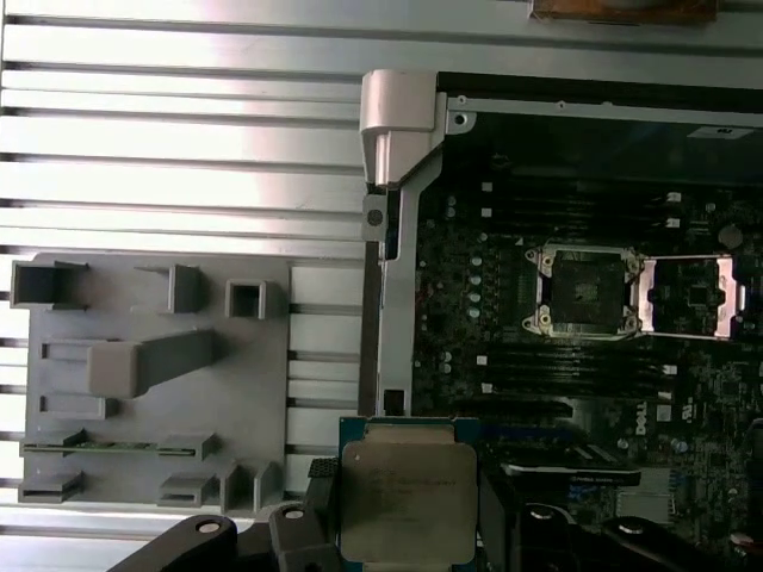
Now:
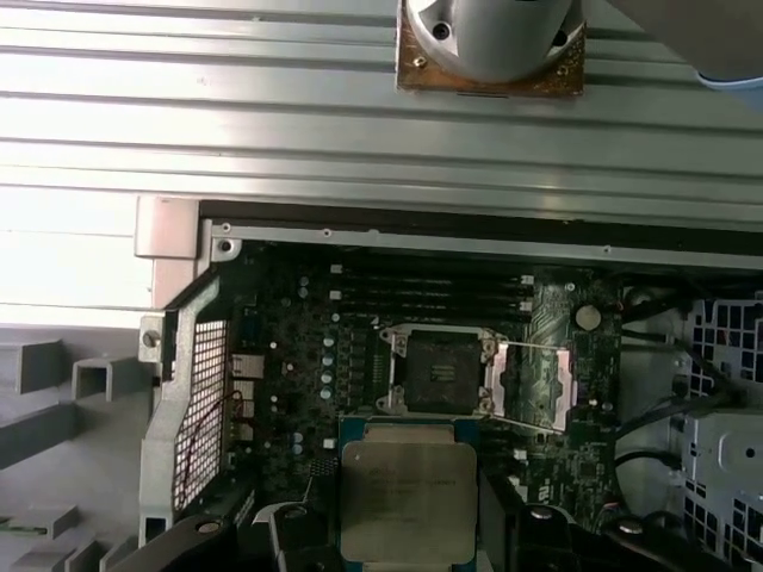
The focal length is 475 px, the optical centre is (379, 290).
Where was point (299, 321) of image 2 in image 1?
[444, 242]
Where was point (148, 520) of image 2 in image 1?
[387, 391]
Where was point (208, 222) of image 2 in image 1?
[443, 94]
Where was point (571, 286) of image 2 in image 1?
[712, 207]
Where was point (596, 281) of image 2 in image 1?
[736, 202]
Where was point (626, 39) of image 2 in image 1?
out of view
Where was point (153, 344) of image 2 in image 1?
[376, 223]
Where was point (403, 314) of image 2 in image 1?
[547, 234]
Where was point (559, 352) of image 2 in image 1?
[720, 260]
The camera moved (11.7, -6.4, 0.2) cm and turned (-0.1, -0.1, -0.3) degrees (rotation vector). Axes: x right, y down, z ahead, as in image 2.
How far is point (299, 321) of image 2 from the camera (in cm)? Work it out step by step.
Same point in image 1: (444, 242)
Lens distortion: small
Corrected for the turn = (444, 242) rotated by (0.1, 0.1, 0.3) degrees = (445, 241)
Disparity in x = 445 − 299 = 146 px
Pixels from centre = 445 − 379 = 66 px
Depth = (focal length × move right − pixels from centre × move ahead) ÷ disparity = (475 × 11.7 − 66 × 0.2) ÷ 146 = (5557.5 − 13.2) ÷ 146 = 5544.3 ÷ 146 = 38.0 cm
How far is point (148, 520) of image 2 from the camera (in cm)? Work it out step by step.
Same point in image 1: (387, 391)
Lens distortion: small
Corrected for the turn = (387, 391) rotated by (0.1, 0.1, 0.3) degrees = (387, 390)
Disparity in x = 387 − 148 = 239 px
Pixels from centre = 387 − 379 = 8 px
Depth = (focal length × move right − pixels from centre × move ahead) ÷ disparity = (475 × 11.7 − 8 × 0.2) ÷ 239 = (5557.5 − 1.6) ÷ 239 = 5555.9 ÷ 239 = 23.2 cm
